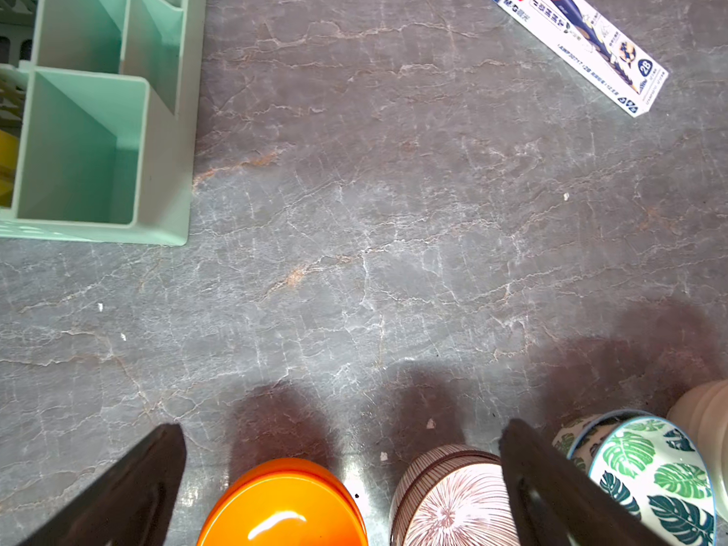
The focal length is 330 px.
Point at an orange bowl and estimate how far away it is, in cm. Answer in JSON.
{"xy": [287, 504], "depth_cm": 22.9}
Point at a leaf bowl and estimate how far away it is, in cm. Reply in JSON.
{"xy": [648, 465], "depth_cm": 27.4}
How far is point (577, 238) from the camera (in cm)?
32.0
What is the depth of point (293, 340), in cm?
27.8
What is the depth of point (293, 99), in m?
0.296
